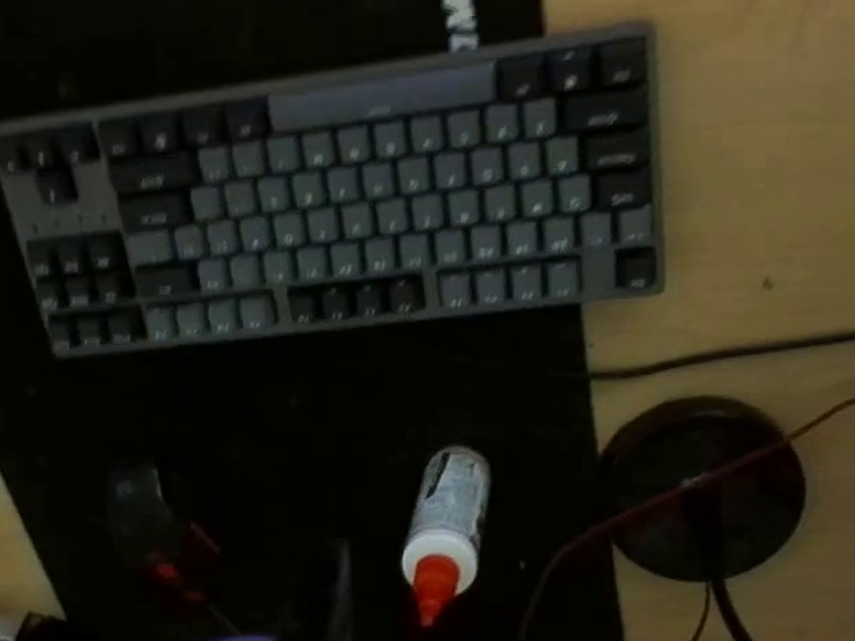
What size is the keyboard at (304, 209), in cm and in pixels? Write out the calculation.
Physical size ~ 36.0 cm
Edge pixels: (22, 252), (655, 157)
Size in the image = sqrt((655 - 22)**2 + (252 - 157)**2) = 640 px
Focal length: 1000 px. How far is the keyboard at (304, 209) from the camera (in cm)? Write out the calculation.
Depth = focal length * physical size / size in the image = 1000 * 36.0 / 640 = 56.2 cm
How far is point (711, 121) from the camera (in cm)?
51.4
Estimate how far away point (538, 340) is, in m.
0.59
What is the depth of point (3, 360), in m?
0.64
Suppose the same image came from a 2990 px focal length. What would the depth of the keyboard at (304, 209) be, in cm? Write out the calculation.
Depth = focal length * physical size / size in the image = 2990 * 36.0 / 640 = 168.2 cm
